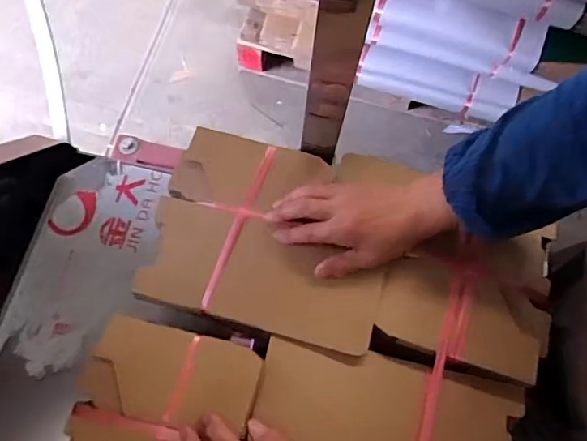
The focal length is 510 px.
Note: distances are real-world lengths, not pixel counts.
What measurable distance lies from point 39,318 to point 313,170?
44.9cm

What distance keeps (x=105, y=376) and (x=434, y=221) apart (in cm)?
36.8

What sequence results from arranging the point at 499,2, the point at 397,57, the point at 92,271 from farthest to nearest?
the point at 397,57 > the point at 499,2 > the point at 92,271

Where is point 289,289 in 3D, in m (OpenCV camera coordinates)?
(-0.005, 0.072, 0.545)

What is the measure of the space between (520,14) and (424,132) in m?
0.583

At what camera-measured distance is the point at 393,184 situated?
0.539m

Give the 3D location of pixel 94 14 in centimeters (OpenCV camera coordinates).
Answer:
(-71.5, -73.8, 184.9)

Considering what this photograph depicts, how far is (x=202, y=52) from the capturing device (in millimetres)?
1745

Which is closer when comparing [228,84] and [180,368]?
[180,368]

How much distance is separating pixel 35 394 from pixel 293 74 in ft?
4.133

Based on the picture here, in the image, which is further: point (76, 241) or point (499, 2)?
point (499, 2)

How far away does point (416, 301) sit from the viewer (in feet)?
1.761

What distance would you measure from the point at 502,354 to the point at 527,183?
172mm

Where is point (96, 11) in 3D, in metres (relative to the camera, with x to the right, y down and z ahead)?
(-0.707, -0.751, 1.852)

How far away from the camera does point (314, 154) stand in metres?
0.599

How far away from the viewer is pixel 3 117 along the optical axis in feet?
5.429

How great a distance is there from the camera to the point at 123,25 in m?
1.886

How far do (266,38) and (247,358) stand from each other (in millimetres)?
1249

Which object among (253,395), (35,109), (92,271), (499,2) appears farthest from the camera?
(35,109)

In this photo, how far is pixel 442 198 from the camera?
0.515m

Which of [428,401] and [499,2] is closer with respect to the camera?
[428,401]

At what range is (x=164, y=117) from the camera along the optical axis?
64.81 inches

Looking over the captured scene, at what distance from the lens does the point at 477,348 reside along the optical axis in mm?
520
